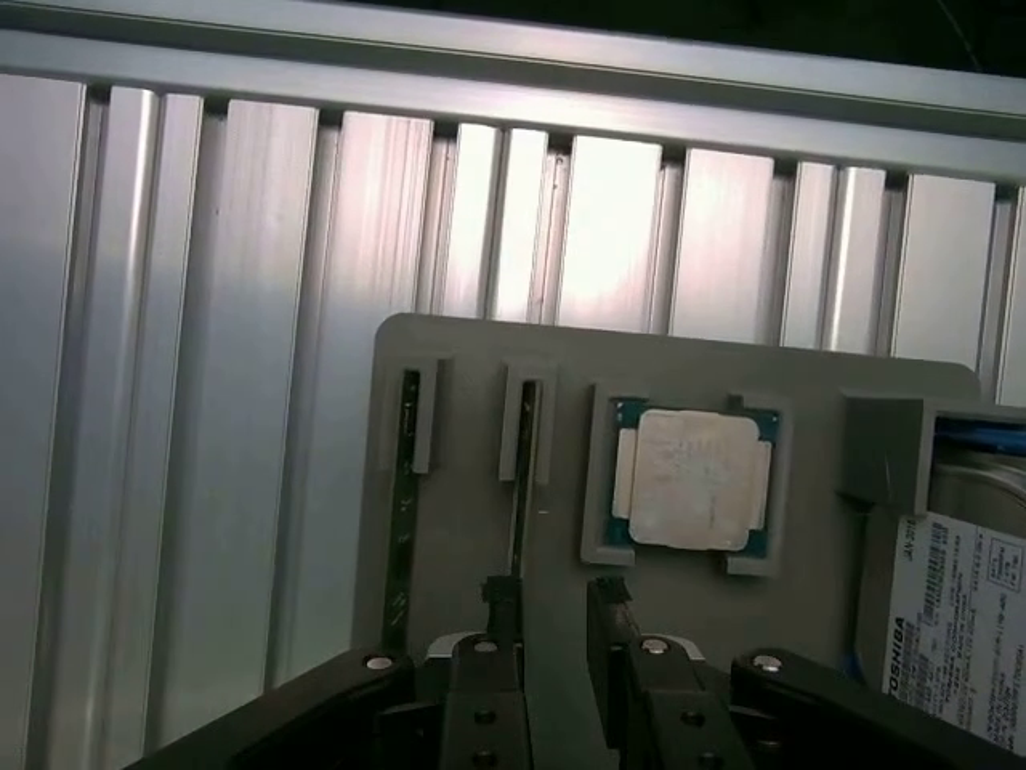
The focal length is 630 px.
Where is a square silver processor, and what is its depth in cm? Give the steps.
Pixel: (693, 475)
Edges: (625, 474), (767, 487)
Size in pixels = √((767 - 625)² + (487 - 474)²) = 143 px
Physical size ≈ 4.6 cm
Depth = focal length · physical size / size in pixels = 630 · 4.6 / 143 = 20.3 cm
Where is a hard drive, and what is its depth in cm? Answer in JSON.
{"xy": [965, 616], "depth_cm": 15.9}
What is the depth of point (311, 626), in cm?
21.4
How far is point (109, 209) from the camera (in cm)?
21.4
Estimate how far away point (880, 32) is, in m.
1.092
